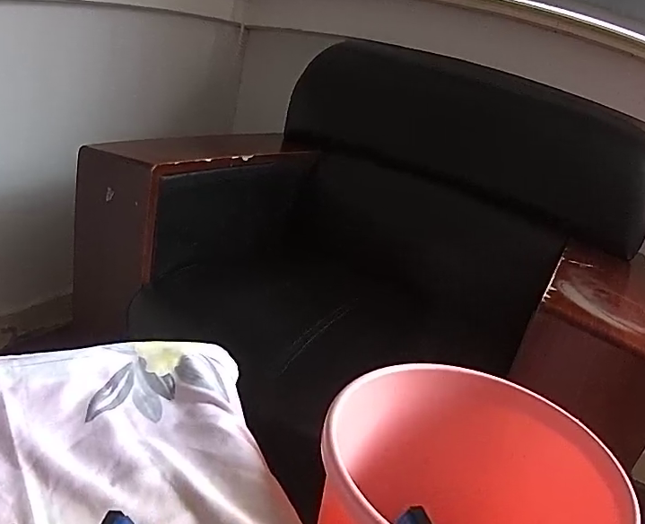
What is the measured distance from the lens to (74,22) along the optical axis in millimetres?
1073

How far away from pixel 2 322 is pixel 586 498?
1255 millimetres

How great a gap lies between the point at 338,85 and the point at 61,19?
0.63 meters

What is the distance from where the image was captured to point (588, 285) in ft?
2.18

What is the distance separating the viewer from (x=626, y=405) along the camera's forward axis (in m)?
0.50

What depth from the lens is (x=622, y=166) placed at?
94.8 centimetres

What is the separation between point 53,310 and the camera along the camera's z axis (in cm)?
127.1

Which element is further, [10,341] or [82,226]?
[10,341]

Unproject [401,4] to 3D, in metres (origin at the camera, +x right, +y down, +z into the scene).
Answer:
(0.199, -0.635, 1.242)

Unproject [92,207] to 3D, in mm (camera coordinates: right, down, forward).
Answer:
(-365, -99, 841)

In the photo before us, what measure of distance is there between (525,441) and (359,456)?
139 millimetres

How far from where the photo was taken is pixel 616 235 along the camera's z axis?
945 mm

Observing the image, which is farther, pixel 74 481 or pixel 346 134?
pixel 346 134

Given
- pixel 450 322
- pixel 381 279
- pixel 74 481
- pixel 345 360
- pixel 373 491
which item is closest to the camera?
pixel 74 481

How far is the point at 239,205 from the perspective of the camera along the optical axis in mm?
978

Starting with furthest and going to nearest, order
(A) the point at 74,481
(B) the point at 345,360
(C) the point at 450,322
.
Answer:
(C) the point at 450,322
(B) the point at 345,360
(A) the point at 74,481

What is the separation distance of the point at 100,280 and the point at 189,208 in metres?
0.19

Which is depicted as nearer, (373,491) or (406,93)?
(373,491)

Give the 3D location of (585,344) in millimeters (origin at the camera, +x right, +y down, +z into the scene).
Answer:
(272, 73, 521)

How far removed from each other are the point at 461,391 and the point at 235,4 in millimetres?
1357

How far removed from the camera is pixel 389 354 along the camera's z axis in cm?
76.8

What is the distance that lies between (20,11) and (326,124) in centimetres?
70.3

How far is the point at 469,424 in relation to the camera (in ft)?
1.40
